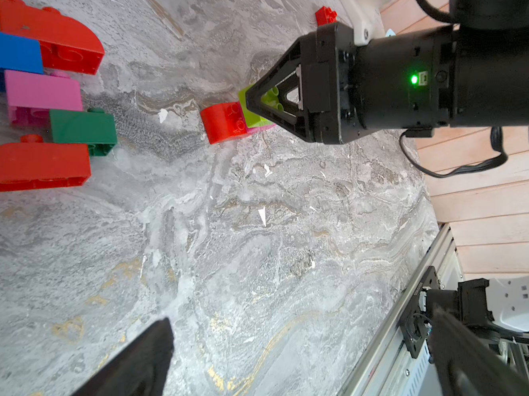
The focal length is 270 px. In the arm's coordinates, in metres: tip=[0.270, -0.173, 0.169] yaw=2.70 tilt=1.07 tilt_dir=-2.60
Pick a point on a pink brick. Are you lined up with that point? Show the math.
Pink brick: pixel (36, 92)
Spot straight below the gripper: (153, 304)
Error right in the picture ≈ -0.092 m
Error up in the picture ≈ 0.110 m
Picture right, in the arm's axes = (cos(yaw), sin(yaw)) = (cos(2.70), sin(2.70)) = (-0.904, 0.427)
Picture up, in the arm's axes = (-sin(yaw), cos(yaw)) = (-0.427, -0.904)
Move = error right * picture right + error up * picture up = -0.092 * (-0.904, 0.427) + 0.110 * (-0.427, -0.904) = (0.036, -0.139) m
Target = tip + move = (0.270, -0.173) + (0.036, -0.139) = (0.306, -0.312) m
Distance to move = sqrt(0.036^2 + (-0.139)^2) = 0.144 m
Lined up (within 0.02 m)? 0.144 >= 0.02, so no
